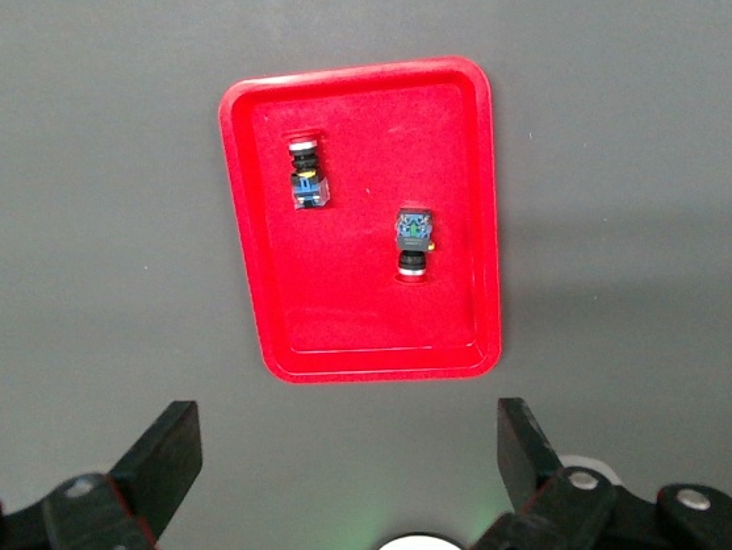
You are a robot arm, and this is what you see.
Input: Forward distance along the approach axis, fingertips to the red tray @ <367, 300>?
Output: 40.2 cm
